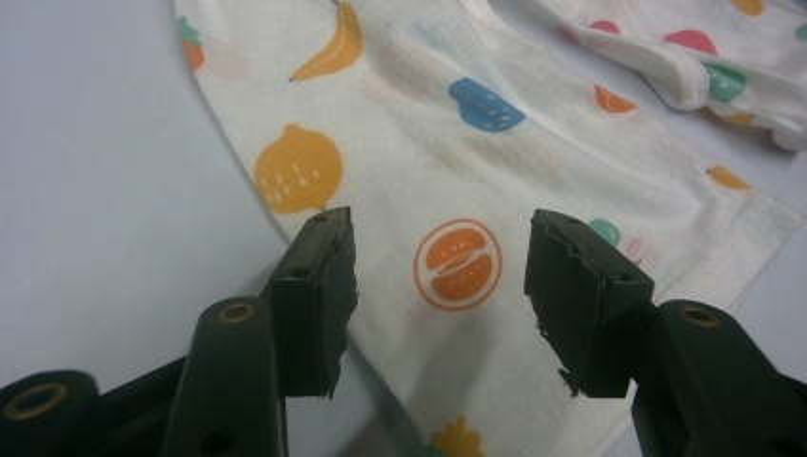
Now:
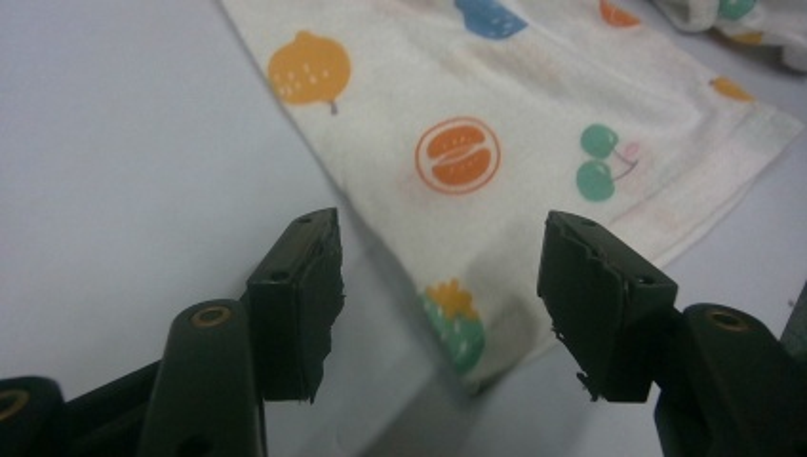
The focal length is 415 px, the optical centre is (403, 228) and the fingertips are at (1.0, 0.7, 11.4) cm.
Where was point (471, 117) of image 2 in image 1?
[469, 218]
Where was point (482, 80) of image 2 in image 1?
[480, 176]
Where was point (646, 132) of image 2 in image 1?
[647, 226]
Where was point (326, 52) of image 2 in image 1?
[316, 149]
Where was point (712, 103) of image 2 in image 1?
[711, 193]
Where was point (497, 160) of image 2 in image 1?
[499, 267]
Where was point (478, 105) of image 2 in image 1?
[477, 204]
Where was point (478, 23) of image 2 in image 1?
[474, 114]
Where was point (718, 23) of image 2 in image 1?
[709, 104]
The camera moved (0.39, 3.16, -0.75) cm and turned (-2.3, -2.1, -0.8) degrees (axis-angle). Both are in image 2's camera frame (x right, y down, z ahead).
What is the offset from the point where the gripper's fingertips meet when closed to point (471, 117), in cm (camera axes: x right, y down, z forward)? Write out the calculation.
Match in image 1: (469, 218)
Lens distortion: small
With the camera's turn undone = (469, 218) rotated by (2.3, 2.1, 0.8) degrees = (485, 202)
Shift in y = 202 - 117 = 85 px
Pixels from centre = 202 - 228 = -26 px
Depth = (focal length * move down - pixels from centre * move ahead) / shift = (415 * 3.16 - (-26) * (-0.75)) / 85 = (1311.4 - 19.5) / 85 = 1291.9 / 85 = 15.2 cm
Right of the camera = (x - centre x) * depth / focal length = (471 - 403) * 15.2 / 415 = 2.5 cm
Down from the camera = (y - centre y) * depth / focal length = (117 - 228) * 15.2 / 415 = -4.1 cm
Offset = (right, down, depth) - fingertips = (2.5, -4.1, 15.2) - (1.0, 0.7, 11.4) = (1.5, -4.8, 3.8) cm
Between the fingers? no
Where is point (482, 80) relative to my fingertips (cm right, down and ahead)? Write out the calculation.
Match in image 1: (480, 176)
Lens distortion: small
With the camera's turn undone = (480, 176) rotated by (2.3, 2.1, 0.8) degrees = (497, 160)
Shift in y = 160 - 80 = 80 px
Pixels from centre = 160 - 228 = -68 px
Depth = (focal length * move down - pixels from centre * move ahead) / shift = (415 * 3.16 - (-68) * (-0.75)) / 80 = (1311.4 - 51) / 80 = 1260.4 / 80 = 15.8 cm
Right of the camera = (x - centre x) * depth / focal length = (482 - 403) * 15.8 / 415 = 3.0 cm
Down from the camera = (y - centre y) * depth / focal length = (80 - 228) * 15.8 / 415 = -5.6 cm
Offset = (right, down, depth) - fingertips = (3.0, -5.6, 15.8) - (1.0, 0.7, 11.4) = (2.0, -6.3, 4.4) cm
Between the fingers? no
